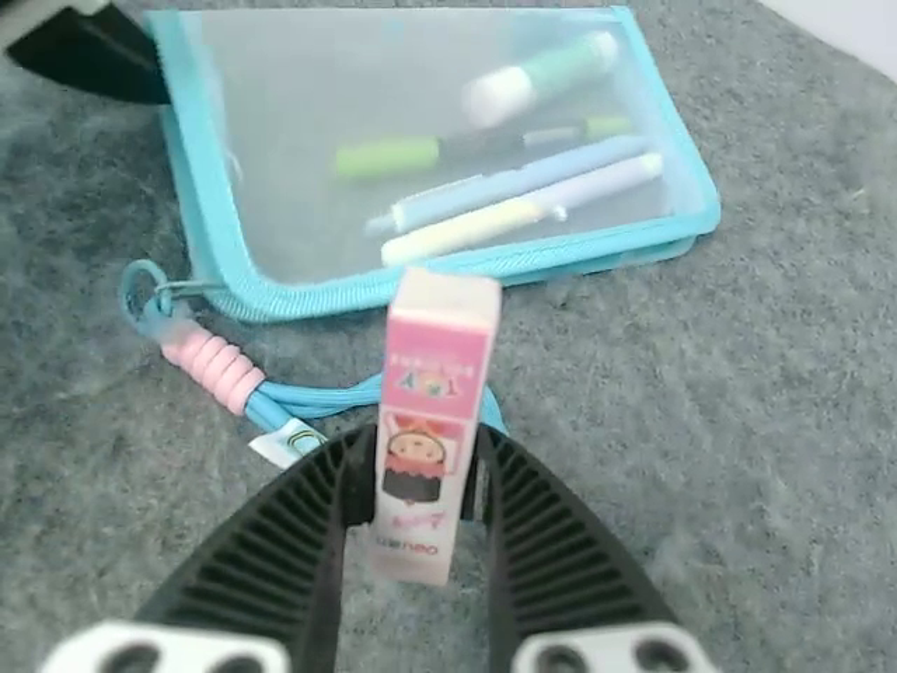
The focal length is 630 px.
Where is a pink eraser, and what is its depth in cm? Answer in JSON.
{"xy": [437, 352], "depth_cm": 10.4}
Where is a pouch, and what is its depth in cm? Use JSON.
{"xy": [422, 84], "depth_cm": 27.6}
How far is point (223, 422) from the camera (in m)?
0.19
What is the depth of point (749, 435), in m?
0.24
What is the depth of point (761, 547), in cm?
22.5
